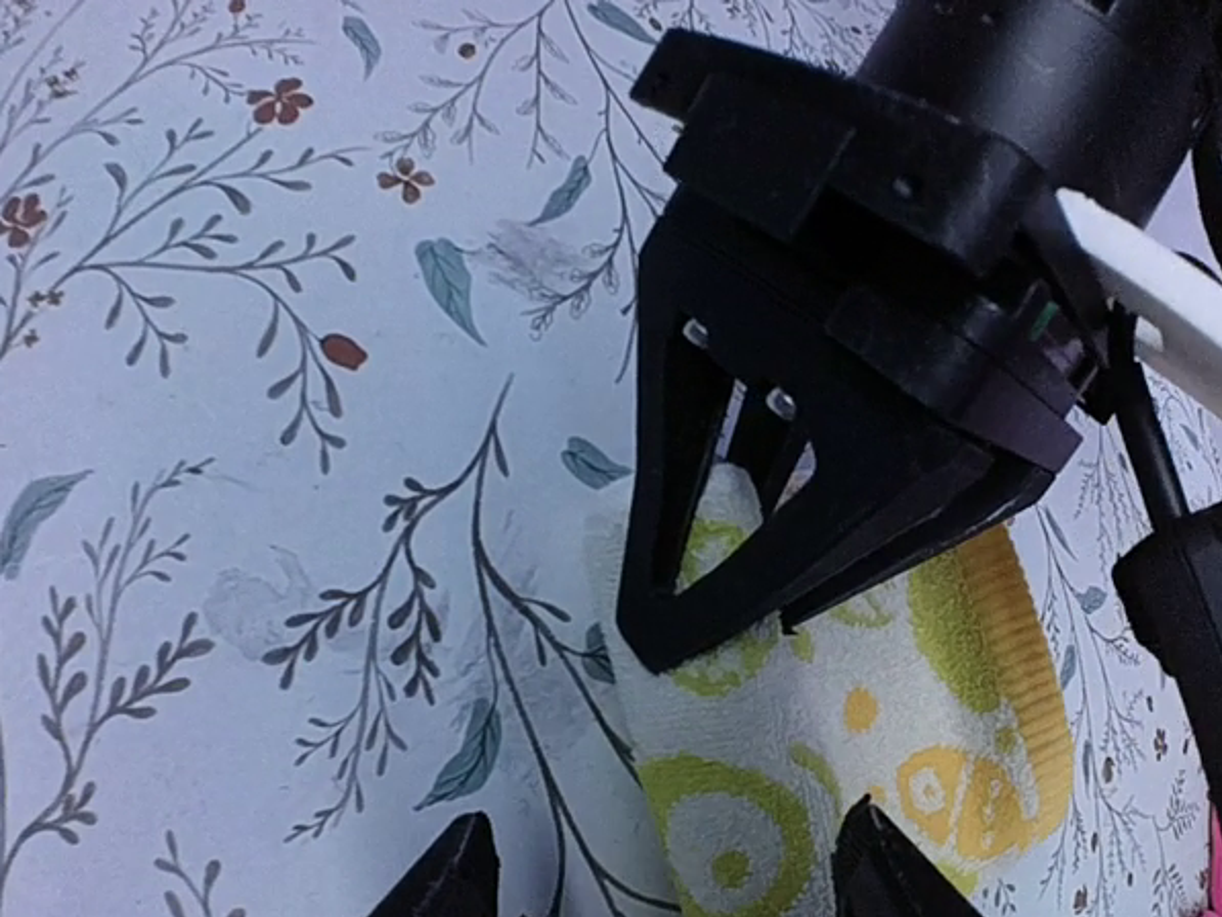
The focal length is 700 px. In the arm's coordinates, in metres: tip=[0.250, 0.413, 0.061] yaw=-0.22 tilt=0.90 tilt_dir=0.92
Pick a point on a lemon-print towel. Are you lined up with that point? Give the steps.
Lemon-print towel: pixel (911, 696)
Going straight down, the gripper lands at: (556, 811)
Gap right in the image: about 0.090 m
Gap up in the image: about 0.022 m
Image right, in the arm's axes = (cos(yaw), sin(yaw)) = (cos(-0.22), sin(-0.22)) = (0.976, -0.218)
Image up, in the arm's axes = (-sin(yaw), cos(yaw)) = (0.218, 0.976)
Move = gap right * image right + gap up * image up = 0.090 * (0.976, -0.218) + 0.022 * (0.218, 0.976) = (0.093, 0.002) m
New position = tip + move = (0.250, 0.413) + (0.093, 0.002) = (0.343, 0.415) m
Length of the move = sqrt(0.093^2 + 0.002^2) = 0.093 m
Lined up (within 0.02 m)? 0.093 >= 0.02, so no
